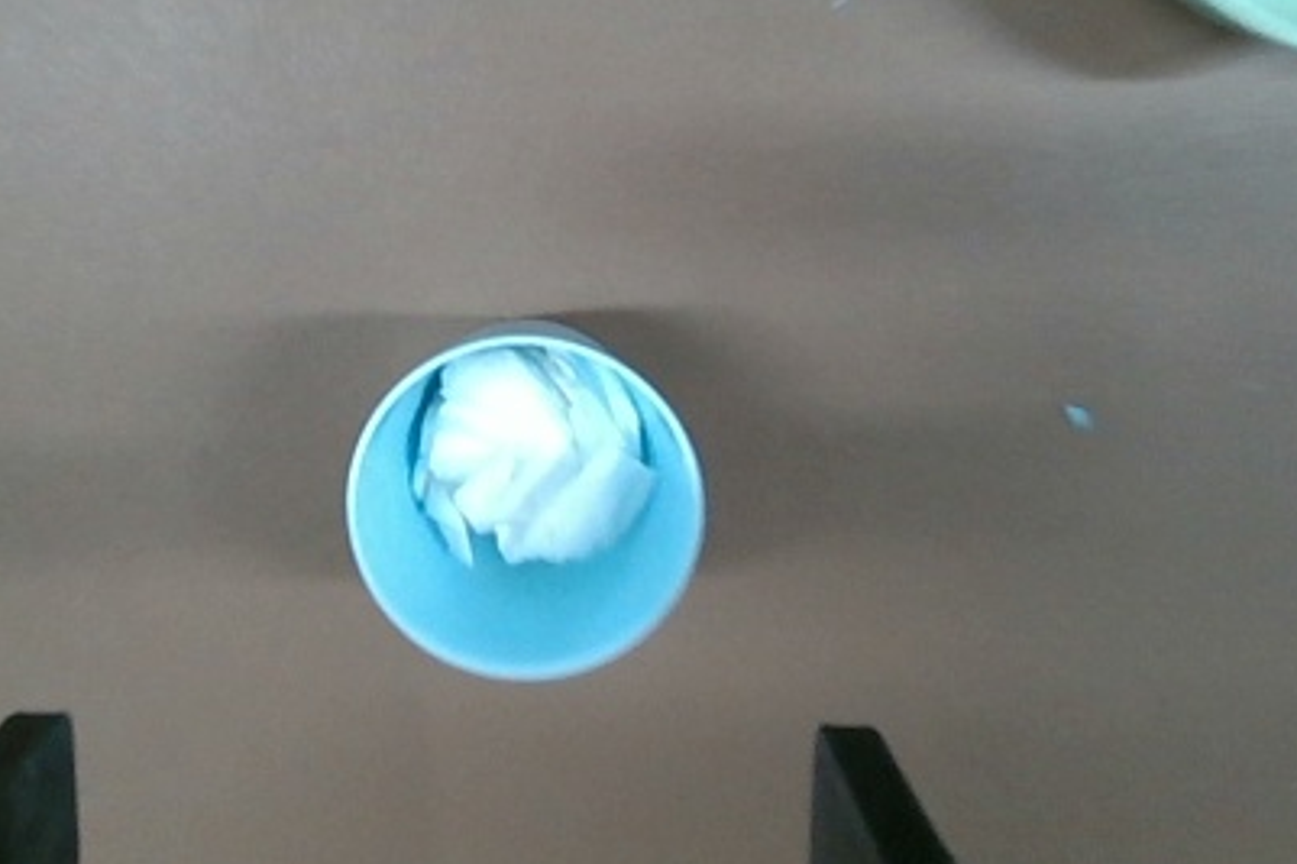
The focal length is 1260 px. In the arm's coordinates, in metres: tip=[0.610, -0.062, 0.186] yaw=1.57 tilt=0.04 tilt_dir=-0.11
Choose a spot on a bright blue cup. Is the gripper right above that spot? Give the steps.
Bright blue cup: at (496, 619)
Where the gripper would land: (486, 491)
Error right in the image ≈ 0.002 m
Error up in the image ≈ -0.027 m
Image right, in the arm's axes = (cos(yaw), sin(yaw)) = (cos(1.57), sin(1.57)) = (0.001, 1.000)
Image up, in the arm's axes = (-sin(yaw), cos(yaw)) = (-1.000, 0.001)
Move = error right × image right + error up × image up = 0.002 × (0.001, 1.000) + (-0.027) × (-1.000, 0.001) = (0.027, 0.002) m
Target = tip + move = (0.610, -0.062) + (0.027, 0.002) = (0.637, -0.060) m
Distance to move = √(0.027² + 0.002²) = 0.027 m
Lined up (within 0.02 m)? 0.027 ≥ 0.02, so no
